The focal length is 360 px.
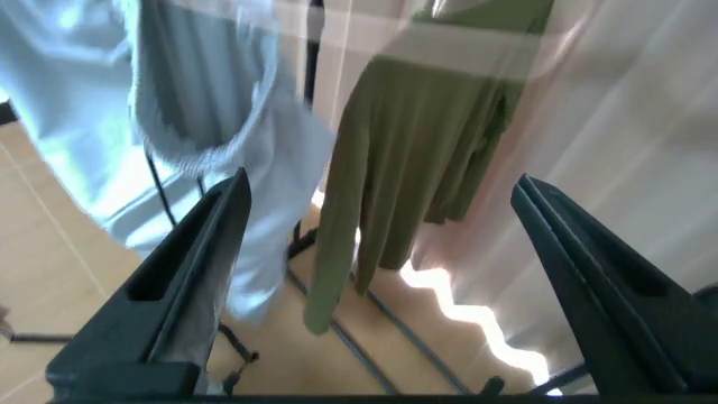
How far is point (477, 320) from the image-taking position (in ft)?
3.759

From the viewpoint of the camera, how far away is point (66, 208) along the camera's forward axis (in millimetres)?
1239

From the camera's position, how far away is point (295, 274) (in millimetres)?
1190

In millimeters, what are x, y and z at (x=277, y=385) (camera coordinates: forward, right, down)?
(989, -215, 498)

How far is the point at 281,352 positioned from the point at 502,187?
2.465 ft

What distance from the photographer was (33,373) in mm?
942

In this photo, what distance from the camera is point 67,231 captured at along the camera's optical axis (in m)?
1.188

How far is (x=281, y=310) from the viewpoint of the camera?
3.680ft

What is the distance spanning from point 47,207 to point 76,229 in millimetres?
152

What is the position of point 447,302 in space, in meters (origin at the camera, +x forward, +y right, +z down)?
(1.174, 0.290, 0.321)

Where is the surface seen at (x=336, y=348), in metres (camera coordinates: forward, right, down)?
(1.061, -0.060, 0.424)

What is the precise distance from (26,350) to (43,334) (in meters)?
0.047

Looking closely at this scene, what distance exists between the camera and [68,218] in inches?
47.89

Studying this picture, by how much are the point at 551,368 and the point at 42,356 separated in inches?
55.36

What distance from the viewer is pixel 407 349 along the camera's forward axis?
1.078 metres

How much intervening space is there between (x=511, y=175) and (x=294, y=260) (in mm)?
723

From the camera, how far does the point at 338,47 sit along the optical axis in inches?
37.05

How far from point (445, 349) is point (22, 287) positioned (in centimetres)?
126.9
